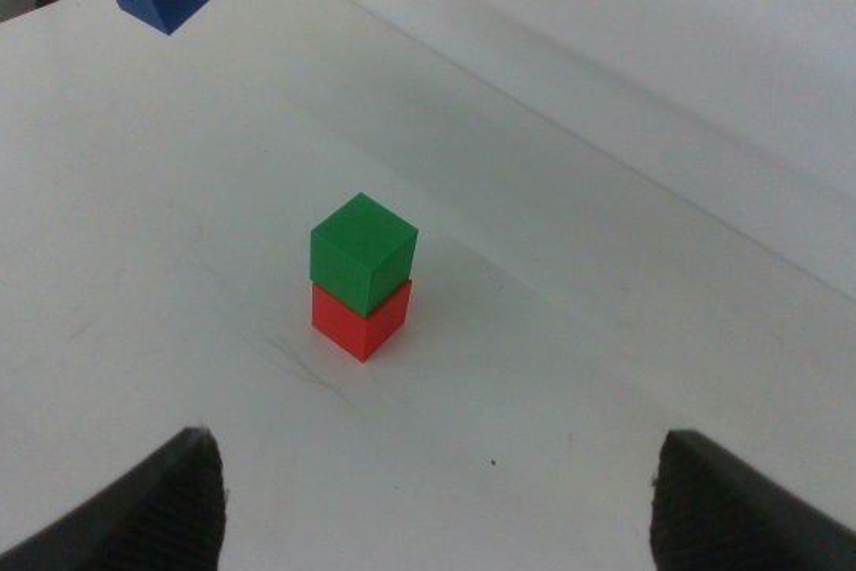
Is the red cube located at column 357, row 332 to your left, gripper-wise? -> yes
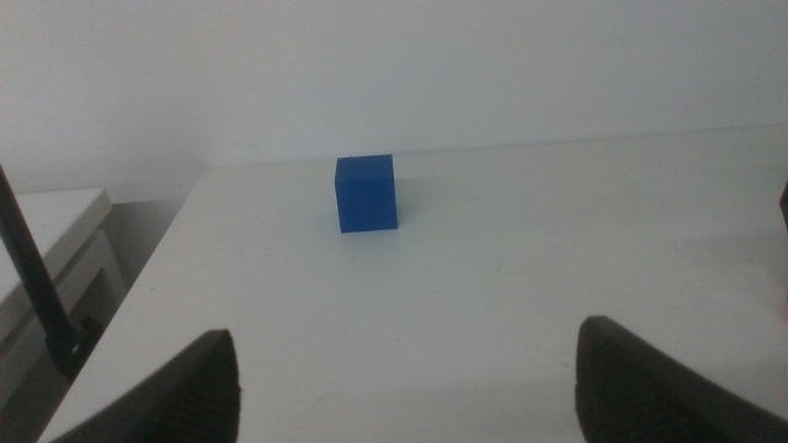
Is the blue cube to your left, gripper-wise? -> yes
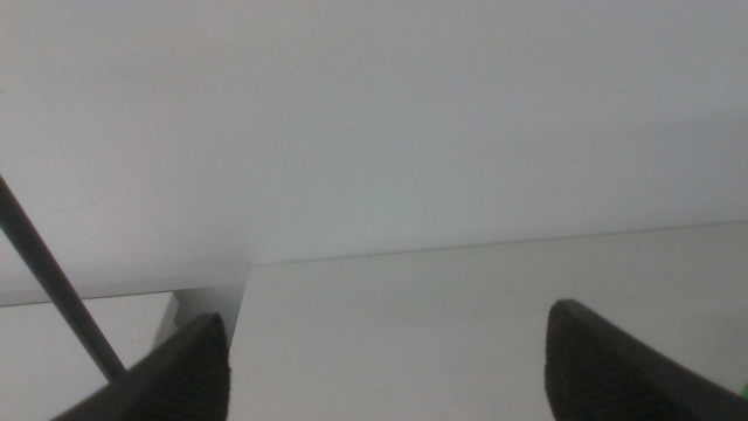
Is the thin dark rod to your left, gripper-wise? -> yes
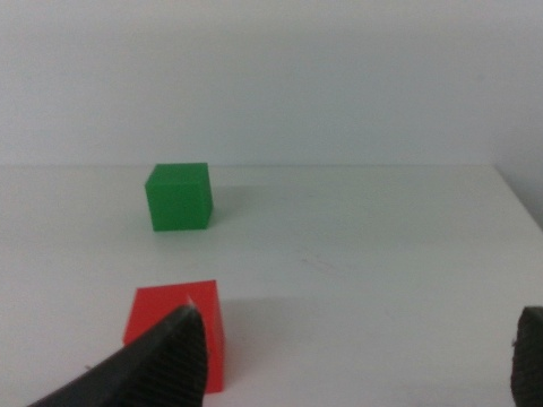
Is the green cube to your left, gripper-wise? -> yes
